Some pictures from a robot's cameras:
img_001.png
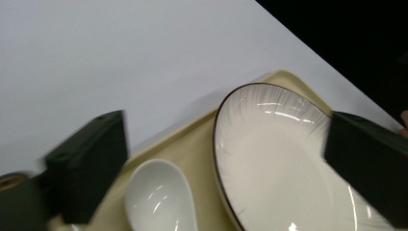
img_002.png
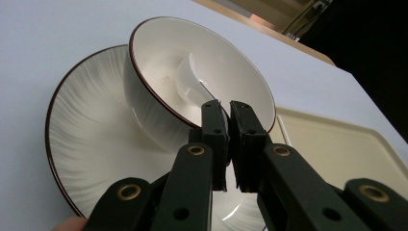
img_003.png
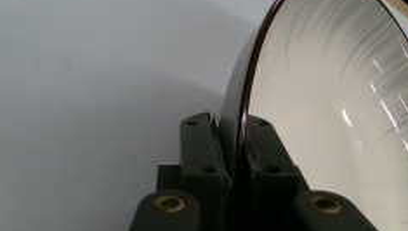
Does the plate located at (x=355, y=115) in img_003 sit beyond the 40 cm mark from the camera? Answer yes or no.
No.
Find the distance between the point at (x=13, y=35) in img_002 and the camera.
Close to 16.9 cm.
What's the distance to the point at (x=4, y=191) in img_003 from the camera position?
It's about 10.7 cm away.
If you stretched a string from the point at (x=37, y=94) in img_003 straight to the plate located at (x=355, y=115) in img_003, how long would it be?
Around 15.5 cm.
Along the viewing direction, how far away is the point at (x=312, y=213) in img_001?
Depth: 19.2 cm.
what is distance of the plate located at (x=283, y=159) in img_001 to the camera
I'd say 21.6 cm.
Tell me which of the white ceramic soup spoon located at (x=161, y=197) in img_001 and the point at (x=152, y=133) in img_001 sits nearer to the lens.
That's the white ceramic soup spoon located at (x=161, y=197) in img_001.
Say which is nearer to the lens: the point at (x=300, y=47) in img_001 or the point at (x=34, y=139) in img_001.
I'd say the point at (x=34, y=139) in img_001.
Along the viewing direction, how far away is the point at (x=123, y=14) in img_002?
Close to 25.6 cm.
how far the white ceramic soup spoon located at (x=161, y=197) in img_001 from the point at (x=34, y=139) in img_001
About 9.2 cm apart.
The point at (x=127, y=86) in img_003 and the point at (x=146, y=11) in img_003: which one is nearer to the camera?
The point at (x=127, y=86) in img_003 sits closer.
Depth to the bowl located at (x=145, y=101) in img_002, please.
The camera is 10.8 cm from the bowl located at (x=145, y=101) in img_002.
